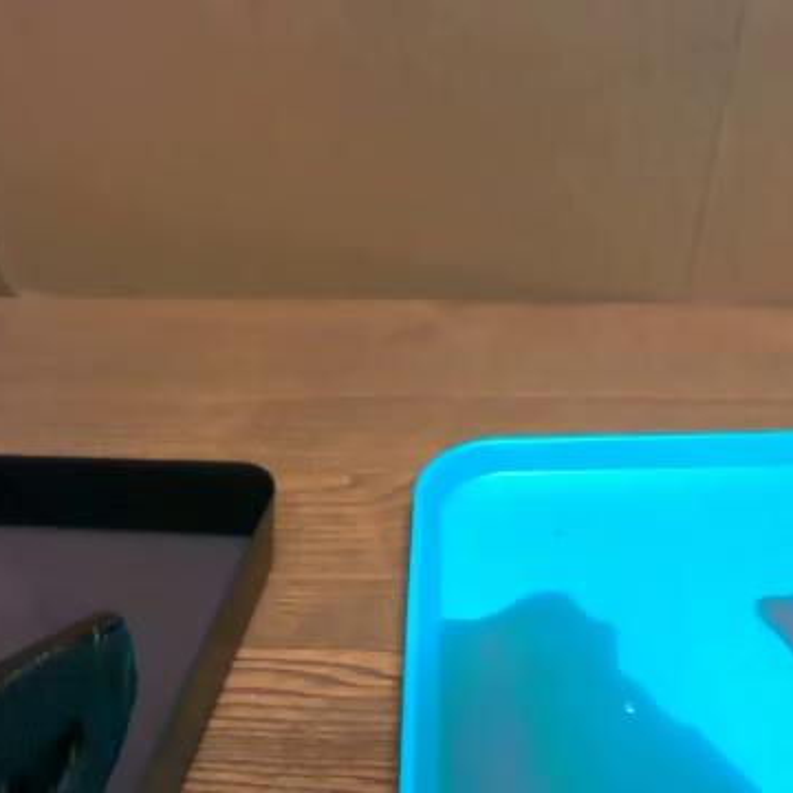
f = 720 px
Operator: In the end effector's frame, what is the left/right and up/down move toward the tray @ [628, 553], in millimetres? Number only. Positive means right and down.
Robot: [71, 147]
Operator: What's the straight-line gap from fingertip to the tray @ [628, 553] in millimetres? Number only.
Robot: 264
